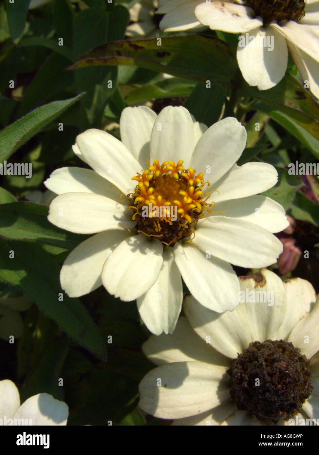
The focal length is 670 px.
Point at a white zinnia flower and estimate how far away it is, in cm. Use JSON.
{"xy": [165, 237], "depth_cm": 13.5}
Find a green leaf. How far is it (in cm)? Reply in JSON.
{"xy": [170, 57], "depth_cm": 15.0}
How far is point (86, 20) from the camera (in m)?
0.163
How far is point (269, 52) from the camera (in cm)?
14.3
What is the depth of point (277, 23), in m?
0.148
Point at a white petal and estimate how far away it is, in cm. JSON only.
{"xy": [183, 389], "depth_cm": 13.7}
